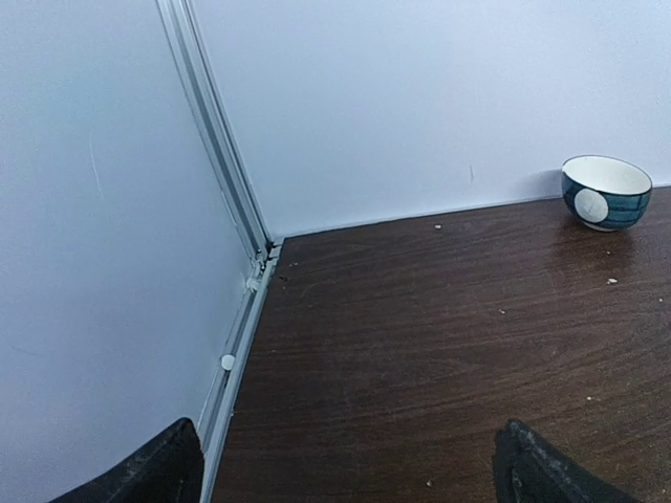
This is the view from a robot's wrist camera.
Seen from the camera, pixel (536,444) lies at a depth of 7.2 cm.
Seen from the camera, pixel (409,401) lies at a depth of 24.2 cm.
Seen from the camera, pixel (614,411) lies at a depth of 18.4 cm.
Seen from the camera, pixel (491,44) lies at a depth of 33.8 cm.
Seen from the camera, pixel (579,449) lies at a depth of 17.4 cm.
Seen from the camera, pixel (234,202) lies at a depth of 44.9 cm.
